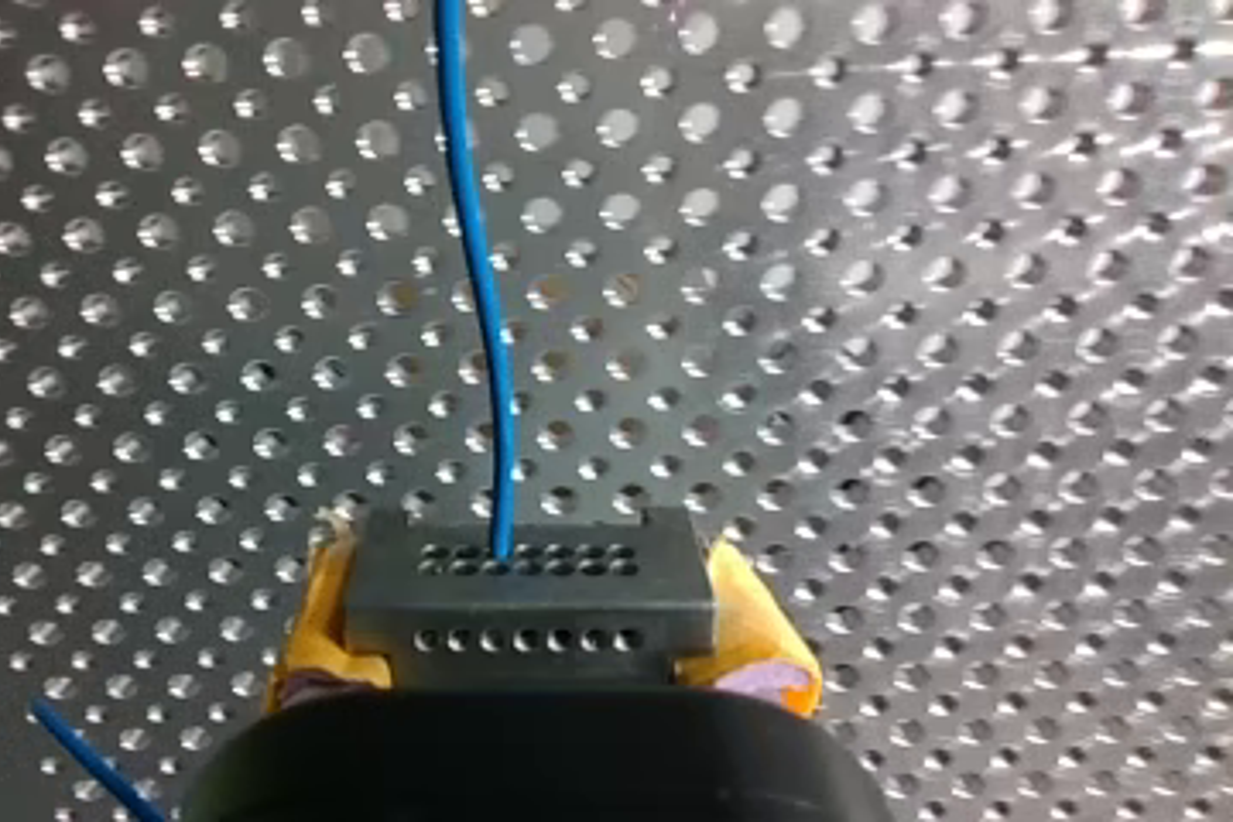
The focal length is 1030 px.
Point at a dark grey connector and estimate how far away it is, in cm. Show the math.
Pixel: (529, 580)
Edges: (343, 604), (710, 596)
Apparent size = sqrt((710 - 343)^2 + (604 - 596)^2) = 367 px
Physical size: about 4.1 cm
Distance = focal length * physical size / apparent size = 1030 * 4.1 / 367 = 11.5 cm
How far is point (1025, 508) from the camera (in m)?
0.285
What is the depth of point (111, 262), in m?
0.273
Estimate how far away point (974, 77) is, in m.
0.244
